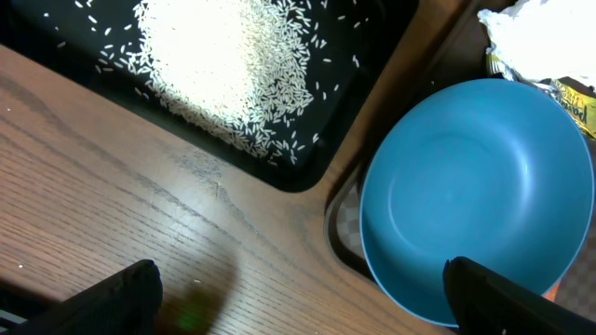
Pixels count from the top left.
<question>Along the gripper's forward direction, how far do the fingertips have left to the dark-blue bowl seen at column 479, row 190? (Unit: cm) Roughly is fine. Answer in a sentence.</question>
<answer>In the gripper's forward direction, the gap from the tips to the dark-blue bowl seen at column 479, row 190 measures 18 centimetres.</answer>
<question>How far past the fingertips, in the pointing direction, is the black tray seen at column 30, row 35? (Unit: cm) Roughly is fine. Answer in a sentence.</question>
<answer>The gripper's remaining advance to be level with the black tray seen at column 30, row 35 is 17 centimetres.</answer>
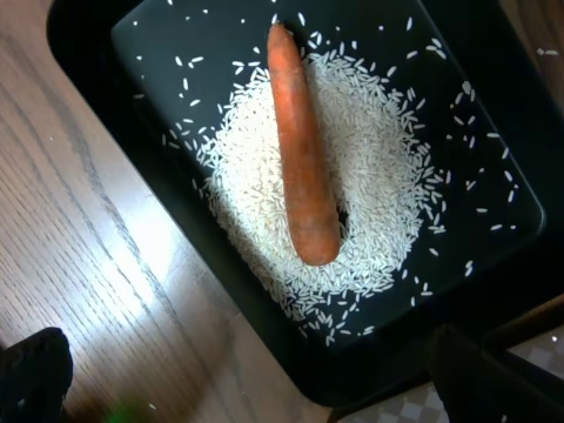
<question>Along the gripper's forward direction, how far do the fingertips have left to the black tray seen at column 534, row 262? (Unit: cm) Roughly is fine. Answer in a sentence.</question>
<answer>In the gripper's forward direction, the gap from the tips to the black tray seen at column 534, row 262 measures 12 centimetres.</answer>
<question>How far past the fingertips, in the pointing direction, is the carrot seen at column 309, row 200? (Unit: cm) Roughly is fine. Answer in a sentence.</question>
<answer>The gripper's remaining advance to be level with the carrot seen at column 309, row 200 is 12 centimetres.</answer>
